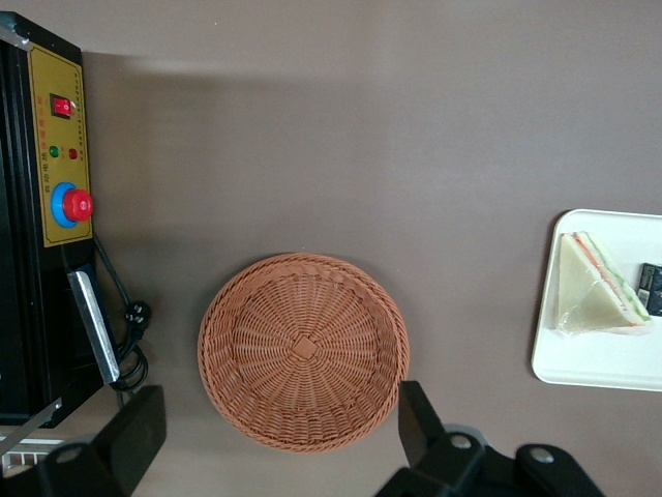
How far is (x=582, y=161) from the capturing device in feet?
1.847

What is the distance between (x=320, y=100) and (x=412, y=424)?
0.502 metres

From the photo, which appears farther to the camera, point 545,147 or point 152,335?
point 152,335

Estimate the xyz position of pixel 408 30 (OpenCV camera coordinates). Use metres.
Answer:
(0.100, -0.300, 0.536)

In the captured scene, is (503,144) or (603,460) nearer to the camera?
(503,144)

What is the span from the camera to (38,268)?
454mm

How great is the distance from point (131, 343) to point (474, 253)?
51.9 centimetres

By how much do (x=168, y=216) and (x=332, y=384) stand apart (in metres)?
0.347

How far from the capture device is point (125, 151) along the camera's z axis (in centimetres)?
56.2

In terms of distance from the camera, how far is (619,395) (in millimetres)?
622

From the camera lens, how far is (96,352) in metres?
0.503

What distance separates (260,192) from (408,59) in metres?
0.272

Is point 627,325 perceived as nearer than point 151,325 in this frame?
Yes

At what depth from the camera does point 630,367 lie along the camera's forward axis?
614 millimetres

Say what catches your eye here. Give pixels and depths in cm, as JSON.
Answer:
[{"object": "tray", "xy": [595, 357], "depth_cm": 61.1}]

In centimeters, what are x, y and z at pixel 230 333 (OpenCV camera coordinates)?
(-15.3, 11.8, 59.0)

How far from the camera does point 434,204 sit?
22.58 inches

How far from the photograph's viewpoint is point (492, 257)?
587 mm
